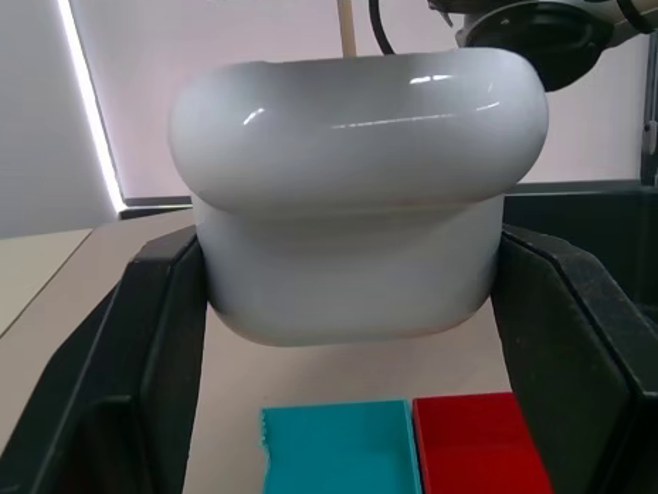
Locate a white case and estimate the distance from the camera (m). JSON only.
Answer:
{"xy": [359, 198], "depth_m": 0.076}

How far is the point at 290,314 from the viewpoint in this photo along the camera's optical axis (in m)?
0.092

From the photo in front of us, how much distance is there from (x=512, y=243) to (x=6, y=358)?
41.2 centimetres

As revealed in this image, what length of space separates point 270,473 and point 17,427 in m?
0.223

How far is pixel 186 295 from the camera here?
8.3 centimetres

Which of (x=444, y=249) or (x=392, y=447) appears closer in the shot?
(x=444, y=249)

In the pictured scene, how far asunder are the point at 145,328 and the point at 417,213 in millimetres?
43

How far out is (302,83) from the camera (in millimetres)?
74

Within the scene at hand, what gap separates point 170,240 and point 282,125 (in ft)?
0.105

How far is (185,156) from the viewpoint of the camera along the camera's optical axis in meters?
0.074

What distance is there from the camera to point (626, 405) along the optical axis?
6.3 cm

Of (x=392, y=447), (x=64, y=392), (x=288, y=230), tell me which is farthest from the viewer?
(x=392, y=447)

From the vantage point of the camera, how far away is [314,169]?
73 mm

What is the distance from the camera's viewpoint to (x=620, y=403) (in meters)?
0.063

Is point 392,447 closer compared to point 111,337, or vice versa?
point 111,337

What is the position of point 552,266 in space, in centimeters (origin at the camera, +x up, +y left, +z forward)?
(-0.3, -3.1, 8.0)

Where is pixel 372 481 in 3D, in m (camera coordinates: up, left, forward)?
(-0.105, -0.019, 0.255)

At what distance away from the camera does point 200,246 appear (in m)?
0.092
